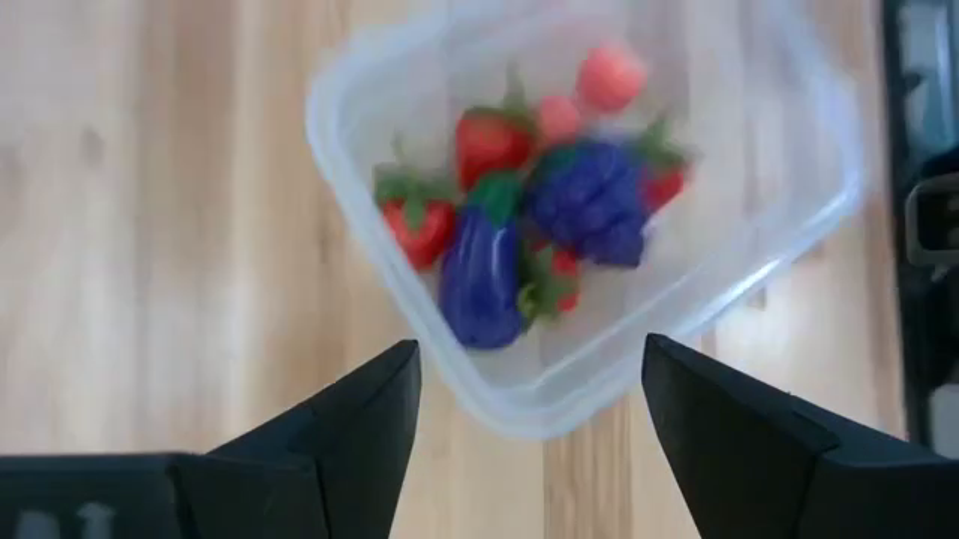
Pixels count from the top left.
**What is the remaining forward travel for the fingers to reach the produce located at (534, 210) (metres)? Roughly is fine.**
0.10

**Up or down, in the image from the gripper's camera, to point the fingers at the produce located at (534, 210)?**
up

